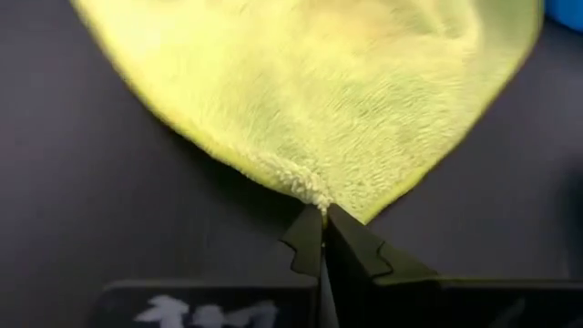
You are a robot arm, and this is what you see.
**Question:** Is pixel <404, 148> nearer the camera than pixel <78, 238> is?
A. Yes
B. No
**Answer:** B

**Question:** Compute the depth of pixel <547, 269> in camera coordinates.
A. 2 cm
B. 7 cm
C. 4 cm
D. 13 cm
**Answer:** D

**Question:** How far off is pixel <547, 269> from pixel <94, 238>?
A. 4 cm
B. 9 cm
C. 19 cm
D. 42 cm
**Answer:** C

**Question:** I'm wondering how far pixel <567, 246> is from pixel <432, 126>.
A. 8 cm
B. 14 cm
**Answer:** A

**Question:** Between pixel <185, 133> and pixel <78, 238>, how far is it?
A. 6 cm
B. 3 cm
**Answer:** A

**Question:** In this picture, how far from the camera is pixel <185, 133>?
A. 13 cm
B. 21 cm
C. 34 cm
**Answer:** A

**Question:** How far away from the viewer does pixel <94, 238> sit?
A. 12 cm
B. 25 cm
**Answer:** A

